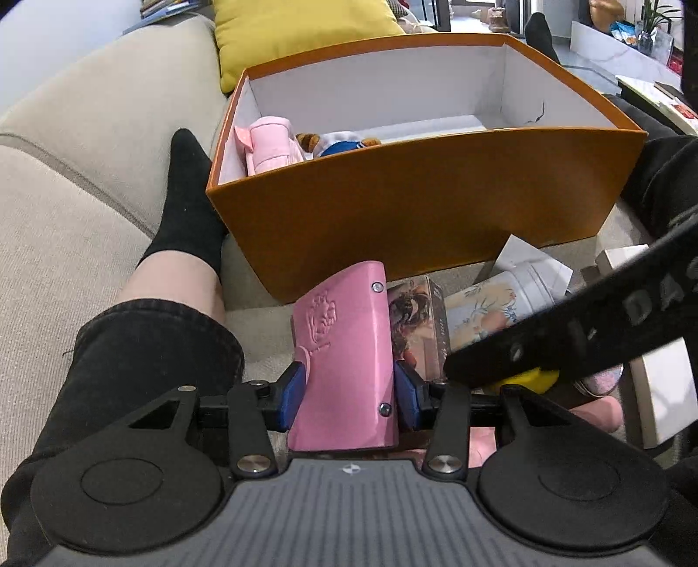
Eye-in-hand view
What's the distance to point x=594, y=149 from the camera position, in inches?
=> 5.8
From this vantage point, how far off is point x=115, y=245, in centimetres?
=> 23.5
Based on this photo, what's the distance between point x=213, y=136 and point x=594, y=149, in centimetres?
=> 52.2
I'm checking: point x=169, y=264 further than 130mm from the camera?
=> yep
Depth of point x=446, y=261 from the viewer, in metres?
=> 0.226
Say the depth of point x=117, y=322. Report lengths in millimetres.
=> 152
